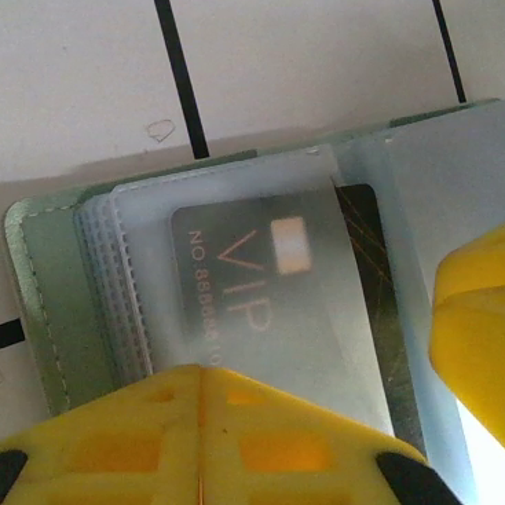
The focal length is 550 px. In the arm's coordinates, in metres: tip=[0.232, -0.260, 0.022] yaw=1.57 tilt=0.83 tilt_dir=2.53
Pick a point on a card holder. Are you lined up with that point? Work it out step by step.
Card holder: at (46, 297)
Spot straight below the gripper: (159, 384)
Gap right in the picture ≈ -0.024 m
Gap up in the picture ≈ 0.017 m
Picture right, in the arm's axes = (cos(yaw), sin(yaw)) = (cos(1.57), sin(1.57)) = (0.001, 1.000)
Picture up, in the arm's axes = (-sin(yaw), cos(yaw)) = (-1.000, 0.001)
Move = gap right × picture right + gap up × picture up = -0.024 × (0.001, 1.000) + 0.017 × (-1.000, 0.001) = (-0.017, -0.024) m
Goal = tip + move = (0.232, -0.260) + (-0.017, -0.024) = (0.215, -0.284) m
Distance to move = √((-0.017)² + (-0.024)²) = 0.029 m
Lined up (within 0.02 m)? 0.029 ≥ 0.02, so no
